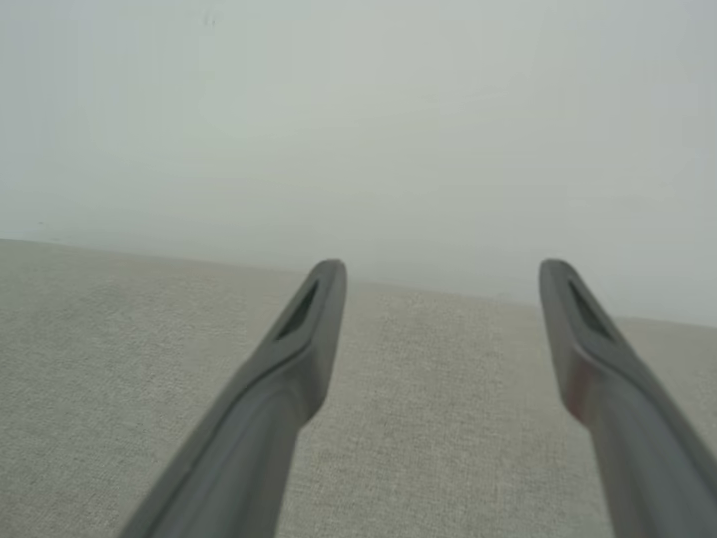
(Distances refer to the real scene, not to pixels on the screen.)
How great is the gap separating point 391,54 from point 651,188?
0.357m

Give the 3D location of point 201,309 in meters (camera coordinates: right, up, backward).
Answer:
(-0.142, -0.036, -0.480)

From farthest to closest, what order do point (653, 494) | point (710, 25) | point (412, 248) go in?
point (412, 248), point (710, 25), point (653, 494)

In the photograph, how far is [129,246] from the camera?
33.81 inches

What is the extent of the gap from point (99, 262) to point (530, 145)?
0.518m

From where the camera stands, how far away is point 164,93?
71.1cm

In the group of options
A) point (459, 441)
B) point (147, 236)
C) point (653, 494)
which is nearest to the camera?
point (653, 494)

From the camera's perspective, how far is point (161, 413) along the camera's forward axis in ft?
1.168

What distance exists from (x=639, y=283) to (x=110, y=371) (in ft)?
1.944

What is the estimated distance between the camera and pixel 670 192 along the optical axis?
0.543 metres

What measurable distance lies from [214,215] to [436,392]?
522 millimetres

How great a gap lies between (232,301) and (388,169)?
275 mm

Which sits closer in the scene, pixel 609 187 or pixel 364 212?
pixel 609 187

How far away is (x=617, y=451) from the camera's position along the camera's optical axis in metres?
0.068

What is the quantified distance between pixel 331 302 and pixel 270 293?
0.414 meters

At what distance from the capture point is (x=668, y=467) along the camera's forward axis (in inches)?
2.37

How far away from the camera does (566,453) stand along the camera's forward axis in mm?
304

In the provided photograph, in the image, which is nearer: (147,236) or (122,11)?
(122,11)

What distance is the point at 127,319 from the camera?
1.531 ft

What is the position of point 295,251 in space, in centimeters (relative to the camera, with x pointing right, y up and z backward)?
(-9.1, 2.7, -75.3)

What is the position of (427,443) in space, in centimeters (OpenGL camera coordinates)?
(4.4, -11.2, -31.7)

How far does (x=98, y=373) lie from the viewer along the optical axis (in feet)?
1.301
